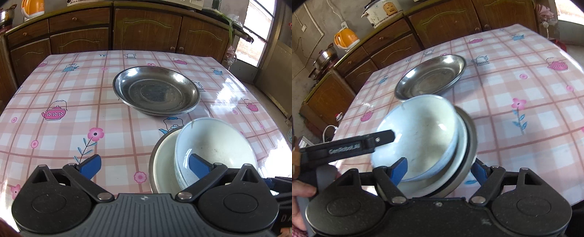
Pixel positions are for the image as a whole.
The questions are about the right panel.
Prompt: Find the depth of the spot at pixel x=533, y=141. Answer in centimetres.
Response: Somewhere near 15.3 cm.

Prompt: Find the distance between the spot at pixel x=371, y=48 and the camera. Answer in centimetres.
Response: The depth is 68.9 cm.

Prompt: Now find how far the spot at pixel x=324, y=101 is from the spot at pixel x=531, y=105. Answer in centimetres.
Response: Straight line: 129.2 cm.

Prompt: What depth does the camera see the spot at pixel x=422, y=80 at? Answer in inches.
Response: 14.2 in from the camera.

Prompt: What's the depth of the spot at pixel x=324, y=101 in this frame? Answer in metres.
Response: 0.826 m.

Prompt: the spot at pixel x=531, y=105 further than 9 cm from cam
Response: Yes

